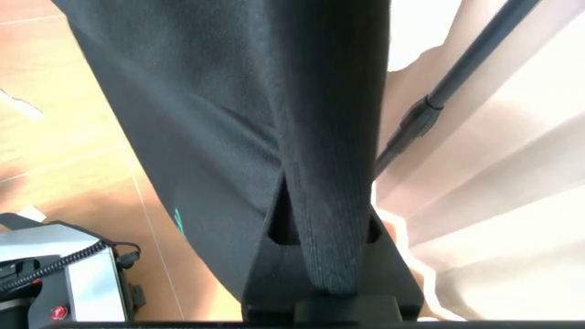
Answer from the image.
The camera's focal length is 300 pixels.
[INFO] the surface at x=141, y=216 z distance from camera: 104.2 cm
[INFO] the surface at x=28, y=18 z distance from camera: 136.7 cm
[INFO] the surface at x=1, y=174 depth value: 100.8 cm
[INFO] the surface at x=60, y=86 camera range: 122.6 cm
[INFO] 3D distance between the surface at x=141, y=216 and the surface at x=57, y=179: 33.4 cm
